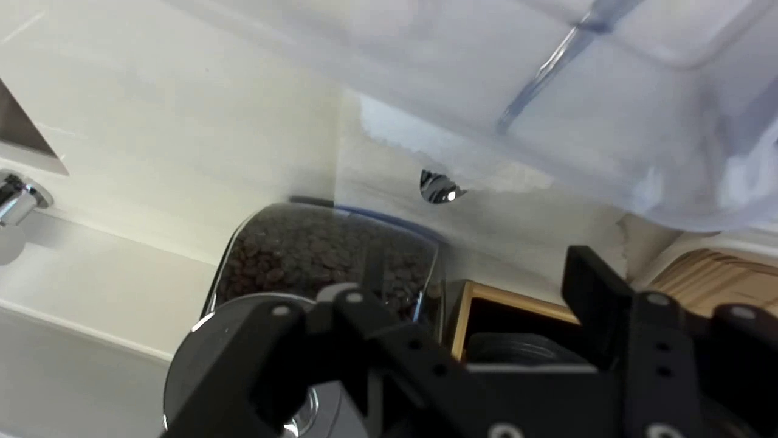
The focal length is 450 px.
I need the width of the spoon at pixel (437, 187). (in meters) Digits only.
0.019
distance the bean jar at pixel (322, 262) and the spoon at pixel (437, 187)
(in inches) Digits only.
3.4
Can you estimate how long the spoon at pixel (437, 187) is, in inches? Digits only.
1.1
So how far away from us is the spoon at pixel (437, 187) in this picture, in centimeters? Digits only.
28.1
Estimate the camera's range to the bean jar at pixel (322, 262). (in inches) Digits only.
10.8
